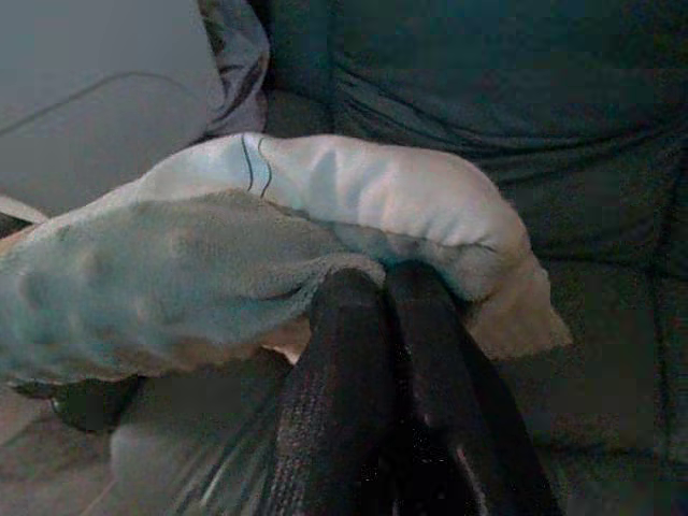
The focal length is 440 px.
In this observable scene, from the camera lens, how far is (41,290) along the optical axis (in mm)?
113

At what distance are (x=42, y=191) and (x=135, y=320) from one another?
47.4 centimetres

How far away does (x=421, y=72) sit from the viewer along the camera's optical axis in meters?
0.56

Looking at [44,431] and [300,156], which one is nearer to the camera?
[300,156]

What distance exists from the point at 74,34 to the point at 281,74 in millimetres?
351

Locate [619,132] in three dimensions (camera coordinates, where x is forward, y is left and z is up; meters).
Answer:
(0.527, -0.333, 0.149)

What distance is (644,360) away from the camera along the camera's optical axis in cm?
47.7

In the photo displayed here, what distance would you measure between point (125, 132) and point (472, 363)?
0.58 m

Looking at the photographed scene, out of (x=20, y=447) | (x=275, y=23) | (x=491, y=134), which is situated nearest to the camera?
(x=491, y=134)

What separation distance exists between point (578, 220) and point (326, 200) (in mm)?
560

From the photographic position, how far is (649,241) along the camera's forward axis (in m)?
0.57

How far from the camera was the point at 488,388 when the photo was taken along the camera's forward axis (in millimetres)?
63

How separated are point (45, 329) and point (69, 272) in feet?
0.06

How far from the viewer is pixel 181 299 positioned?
10.3cm

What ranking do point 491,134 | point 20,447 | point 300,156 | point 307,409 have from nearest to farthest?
point 307,409
point 300,156
point 491,134
point 20,447

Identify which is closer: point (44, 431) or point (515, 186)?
point (515, 186)

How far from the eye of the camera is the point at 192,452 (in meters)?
0.44

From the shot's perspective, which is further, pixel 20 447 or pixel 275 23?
pixel 20 447

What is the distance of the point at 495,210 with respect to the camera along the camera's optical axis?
90 millimetres

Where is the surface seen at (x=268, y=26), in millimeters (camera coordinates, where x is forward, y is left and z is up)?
(754, 134, 399)

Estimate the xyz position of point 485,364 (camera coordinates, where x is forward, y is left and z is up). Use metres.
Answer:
(0.067, -0.021, -0.017)

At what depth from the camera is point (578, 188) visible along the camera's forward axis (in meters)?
0.56

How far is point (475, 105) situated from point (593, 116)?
0.14m
